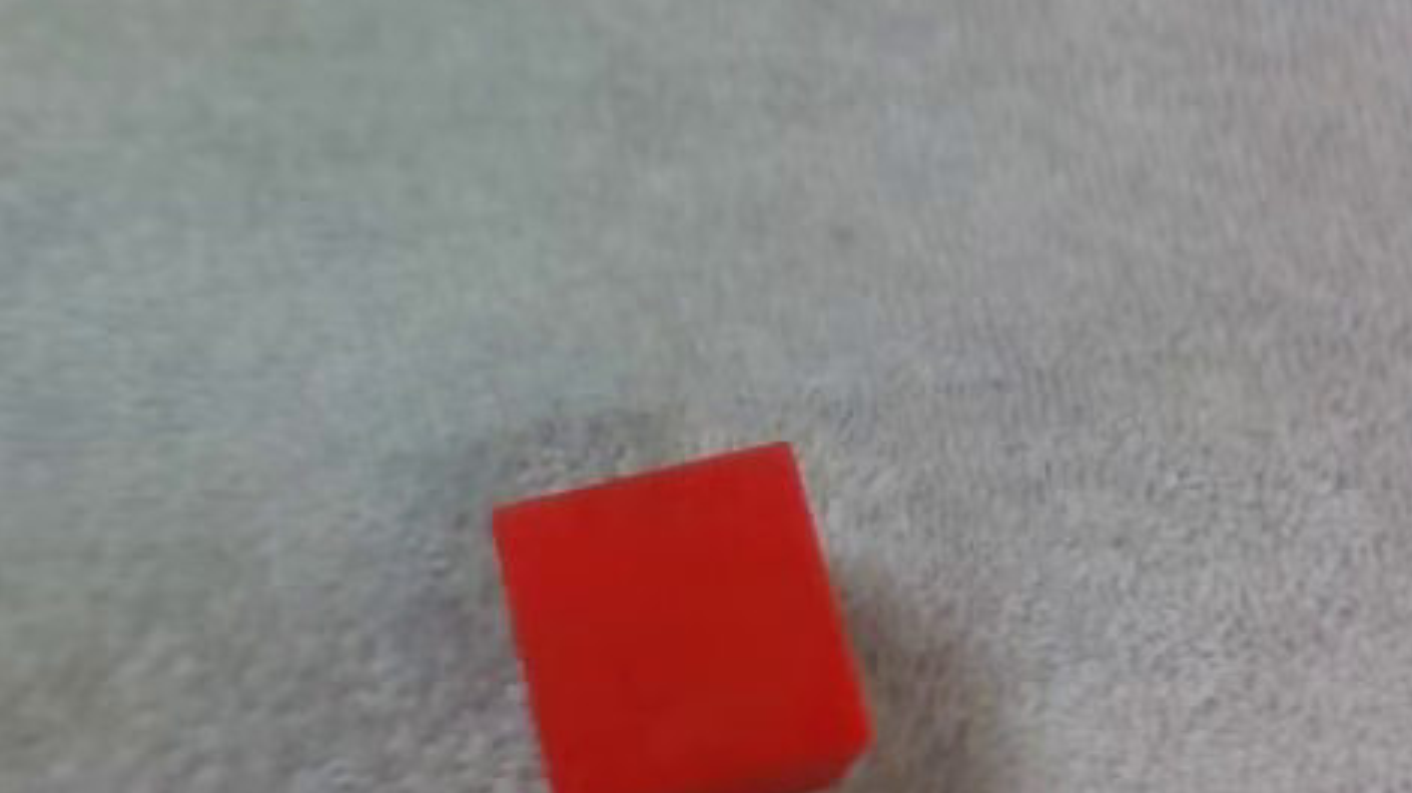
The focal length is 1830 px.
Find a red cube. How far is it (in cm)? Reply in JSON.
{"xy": [668, 593], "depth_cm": 19.5}
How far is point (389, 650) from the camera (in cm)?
23.2
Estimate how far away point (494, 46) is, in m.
0.256
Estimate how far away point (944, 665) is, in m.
0.231
